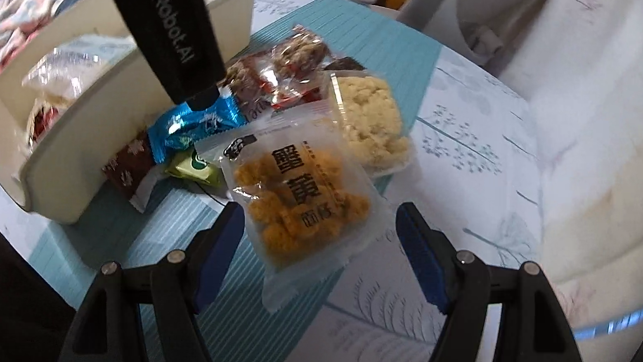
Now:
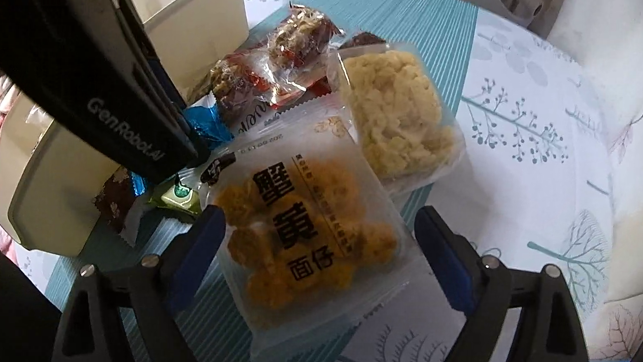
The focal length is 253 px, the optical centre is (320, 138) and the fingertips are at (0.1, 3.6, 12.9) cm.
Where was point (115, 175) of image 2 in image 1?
[129, 146]
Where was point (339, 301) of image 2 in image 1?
[332, 248]
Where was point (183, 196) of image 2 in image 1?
[200, 169]
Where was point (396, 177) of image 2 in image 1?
[367, 166]
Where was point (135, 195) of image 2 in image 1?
[152, 164]
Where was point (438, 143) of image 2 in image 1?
[396, 147]
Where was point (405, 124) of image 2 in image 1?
[374, 131]
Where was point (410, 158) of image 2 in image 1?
[376, 155]
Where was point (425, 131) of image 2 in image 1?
[388, 138]
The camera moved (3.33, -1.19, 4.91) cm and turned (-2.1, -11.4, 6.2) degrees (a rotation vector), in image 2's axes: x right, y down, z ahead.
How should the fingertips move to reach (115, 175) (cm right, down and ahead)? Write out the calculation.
Match in image 1: (129, 146)
Lens distortion: too large to triangulate
Depth by eye ≈ 14.1 cm
Right of the camera ≈ -15.3 cm
Down from the camera ≈ 2.8 cm
From the fingertips = (right, down, depth) - fingertips = (-15.3, 2.8, 14.1) - (0.1, 3.6, 12.9) = (-15.4, -0.8, 1.2) cm
Would closing now pinch that exact spot? no
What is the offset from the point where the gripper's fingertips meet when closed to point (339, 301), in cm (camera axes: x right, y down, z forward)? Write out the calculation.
Match in image 1: (332, 248)
Lens distortion: too large to triangulate
Depth by eye ≈ 8.9 cm
Right of the camera ≈ 0.8 cm
Down from the camera ≈ 6.8 cm
From the fingertips = (right, down, depth) - fingertips = (0.8, 6.8, 8.9) - (0.1, 3.6, 12.9) = (0.7, 3.2, -4.0) cm
Would closing now pinch that exact spot? no
